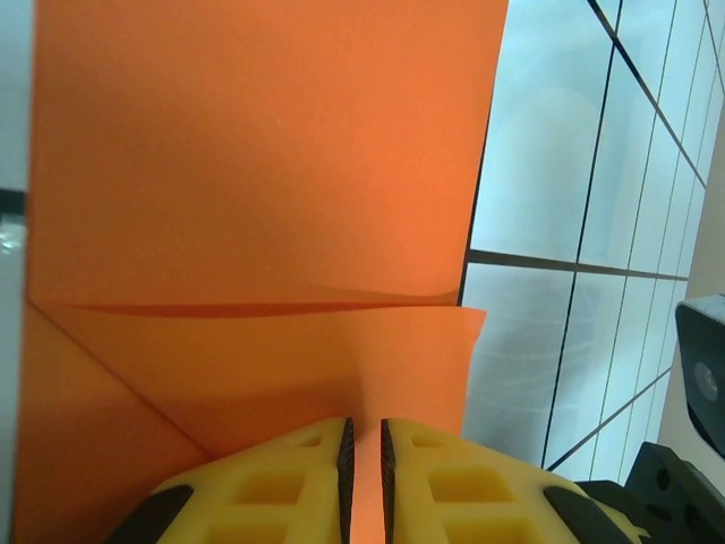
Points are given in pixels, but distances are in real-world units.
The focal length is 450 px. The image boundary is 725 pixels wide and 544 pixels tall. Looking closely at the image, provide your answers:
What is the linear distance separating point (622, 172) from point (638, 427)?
0.27 meters

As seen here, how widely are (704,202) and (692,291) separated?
10.3cm

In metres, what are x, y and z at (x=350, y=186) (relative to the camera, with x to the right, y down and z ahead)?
(-0.002, -0.018, 0.089)

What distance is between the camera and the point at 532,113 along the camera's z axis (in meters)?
0.14

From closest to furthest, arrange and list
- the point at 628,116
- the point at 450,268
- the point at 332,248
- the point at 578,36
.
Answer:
the point at 332,248
the point at 450,268
the point at 578,36
the point at 628,116

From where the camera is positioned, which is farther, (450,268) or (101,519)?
(450,268)

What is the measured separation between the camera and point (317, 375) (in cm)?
8.7

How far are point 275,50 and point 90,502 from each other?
7.3 cm

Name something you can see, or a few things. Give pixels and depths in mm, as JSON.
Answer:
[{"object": "paper", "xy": [261, 170], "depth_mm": 74}]

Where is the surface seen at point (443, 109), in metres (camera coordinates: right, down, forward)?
(0.020, -0.040, 0.108)

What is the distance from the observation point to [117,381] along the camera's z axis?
6.2 centimetres

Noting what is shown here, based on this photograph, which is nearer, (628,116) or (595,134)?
(595,134)

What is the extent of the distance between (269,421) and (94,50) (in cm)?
6.2

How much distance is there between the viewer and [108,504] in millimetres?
64

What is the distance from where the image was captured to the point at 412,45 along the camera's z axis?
0.10 m

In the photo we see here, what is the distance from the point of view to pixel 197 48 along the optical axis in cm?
6.3

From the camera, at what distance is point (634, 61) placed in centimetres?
22.0

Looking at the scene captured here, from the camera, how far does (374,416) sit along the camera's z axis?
102 mm
